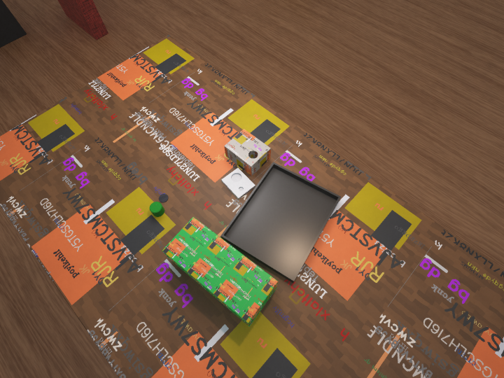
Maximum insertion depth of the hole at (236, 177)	0.7 centimeters
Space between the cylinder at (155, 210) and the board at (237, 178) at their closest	14.1 centimeters
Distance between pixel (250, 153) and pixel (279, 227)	18.1 centimeters
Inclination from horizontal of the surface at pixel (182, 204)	0 degrees
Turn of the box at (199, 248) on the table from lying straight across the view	38 degrees
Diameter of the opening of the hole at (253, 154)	2.2 centimeters
